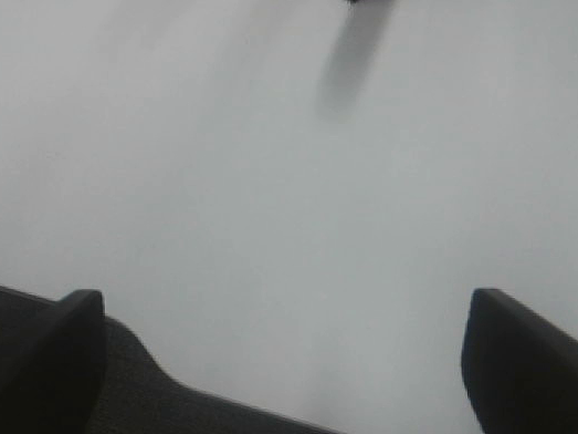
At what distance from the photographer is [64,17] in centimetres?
41.8

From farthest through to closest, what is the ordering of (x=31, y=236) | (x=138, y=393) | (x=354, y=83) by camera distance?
(x=354, y=83), (x=31, y=236), (x=138, y=393)

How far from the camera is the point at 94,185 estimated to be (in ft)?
1.181

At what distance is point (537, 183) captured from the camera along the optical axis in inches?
14.84

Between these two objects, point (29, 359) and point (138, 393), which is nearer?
point (29, 359)

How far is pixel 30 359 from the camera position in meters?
0.088

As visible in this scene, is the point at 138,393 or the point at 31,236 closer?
the point at 138,393

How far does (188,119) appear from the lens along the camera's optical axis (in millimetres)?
385

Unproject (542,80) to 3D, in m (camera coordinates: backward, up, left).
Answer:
(-0.415, 0.103, -0.190)

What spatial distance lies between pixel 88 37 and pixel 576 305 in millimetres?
381

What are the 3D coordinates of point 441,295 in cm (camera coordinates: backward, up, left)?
(-34.0, -4.7, -9.2)

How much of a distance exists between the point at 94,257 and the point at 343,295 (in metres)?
0.153

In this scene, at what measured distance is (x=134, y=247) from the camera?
0.343 m

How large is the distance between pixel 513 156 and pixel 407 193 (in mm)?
83

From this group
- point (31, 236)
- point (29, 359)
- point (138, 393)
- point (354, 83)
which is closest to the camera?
point (29, 359)

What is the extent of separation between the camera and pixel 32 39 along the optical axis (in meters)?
0.408

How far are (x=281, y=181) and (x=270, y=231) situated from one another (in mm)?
38

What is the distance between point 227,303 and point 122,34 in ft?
0.739

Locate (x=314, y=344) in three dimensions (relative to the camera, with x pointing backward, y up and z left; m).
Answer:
(-0.325, -0.073, -0.015)

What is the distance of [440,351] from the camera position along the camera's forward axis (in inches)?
12.87

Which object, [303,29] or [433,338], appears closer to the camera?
[433,338]

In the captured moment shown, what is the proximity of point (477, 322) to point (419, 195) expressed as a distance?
10.25 inches

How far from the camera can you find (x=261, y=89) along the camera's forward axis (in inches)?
15.71
